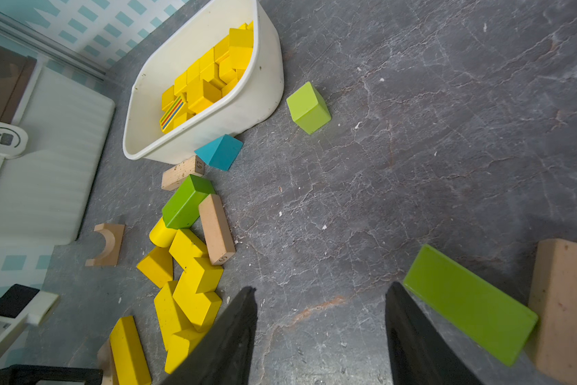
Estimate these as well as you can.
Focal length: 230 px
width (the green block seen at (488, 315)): 1 in.
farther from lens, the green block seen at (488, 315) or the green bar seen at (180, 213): The green bar.
